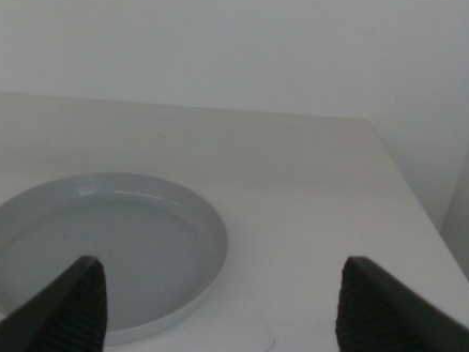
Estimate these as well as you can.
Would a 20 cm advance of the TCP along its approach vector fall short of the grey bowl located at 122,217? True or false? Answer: True.
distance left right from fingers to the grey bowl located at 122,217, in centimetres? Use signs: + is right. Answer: -7.6
